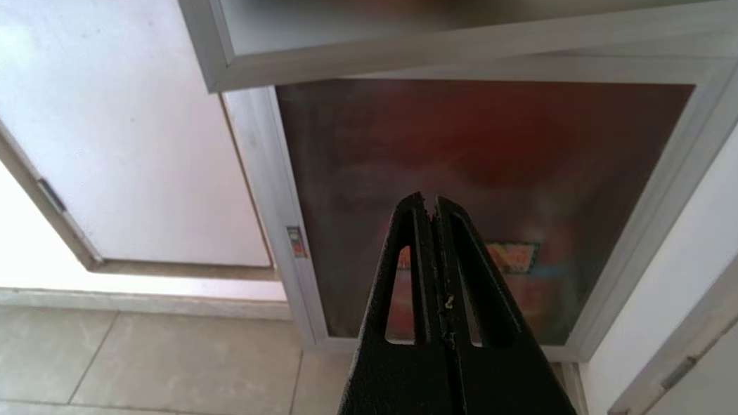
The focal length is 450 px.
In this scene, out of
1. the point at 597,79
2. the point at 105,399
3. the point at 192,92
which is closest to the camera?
the point at 597,79

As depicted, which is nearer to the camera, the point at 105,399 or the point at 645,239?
the point at 645,239

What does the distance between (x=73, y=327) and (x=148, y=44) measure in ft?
3.219

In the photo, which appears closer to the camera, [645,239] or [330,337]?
[645,239]

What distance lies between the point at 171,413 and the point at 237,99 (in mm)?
931

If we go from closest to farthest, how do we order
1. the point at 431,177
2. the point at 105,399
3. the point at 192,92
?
1. the point at 431,177
2. the point at 192,92
3. the point at 105,399

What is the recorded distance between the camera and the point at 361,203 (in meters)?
0.769

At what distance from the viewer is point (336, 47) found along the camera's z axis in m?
0.445

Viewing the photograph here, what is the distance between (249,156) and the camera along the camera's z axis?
724 mm

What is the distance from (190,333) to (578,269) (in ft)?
3.574

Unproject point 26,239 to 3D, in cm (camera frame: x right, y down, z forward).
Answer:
(-90.3, 8.4, 123.8)

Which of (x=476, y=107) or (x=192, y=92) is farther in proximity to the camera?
(x=192, y=92)

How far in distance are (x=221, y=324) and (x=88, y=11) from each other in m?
0.887

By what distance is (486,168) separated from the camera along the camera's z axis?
0.688 metres

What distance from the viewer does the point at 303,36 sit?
43.3 centimetres

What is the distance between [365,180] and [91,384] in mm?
1060

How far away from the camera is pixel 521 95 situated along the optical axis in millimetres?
597

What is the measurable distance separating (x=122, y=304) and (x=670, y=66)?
1.478m

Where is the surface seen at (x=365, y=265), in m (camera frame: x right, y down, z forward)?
(-0.007, 0.113, 0.881)

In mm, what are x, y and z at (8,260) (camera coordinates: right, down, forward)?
(-1014, 151, 1319)

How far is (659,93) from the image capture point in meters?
0.574

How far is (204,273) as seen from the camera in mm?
1287

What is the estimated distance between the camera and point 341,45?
445 mm
